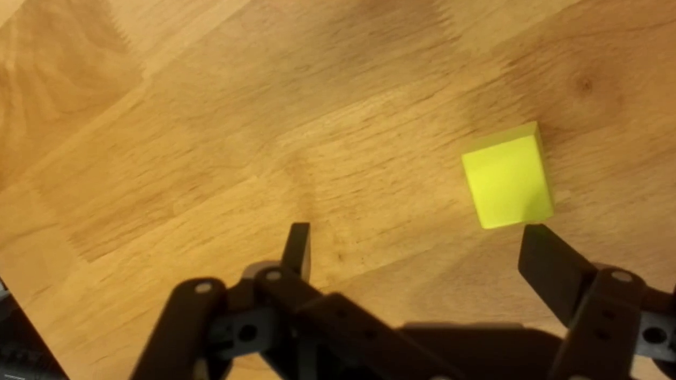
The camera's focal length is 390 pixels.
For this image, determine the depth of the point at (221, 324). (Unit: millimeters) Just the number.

103

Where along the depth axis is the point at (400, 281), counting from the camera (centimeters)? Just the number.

21.6

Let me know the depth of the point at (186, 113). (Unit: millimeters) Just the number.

224

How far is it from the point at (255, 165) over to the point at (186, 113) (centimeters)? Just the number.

5.0

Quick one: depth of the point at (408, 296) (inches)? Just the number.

8.5

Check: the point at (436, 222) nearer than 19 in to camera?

Yes

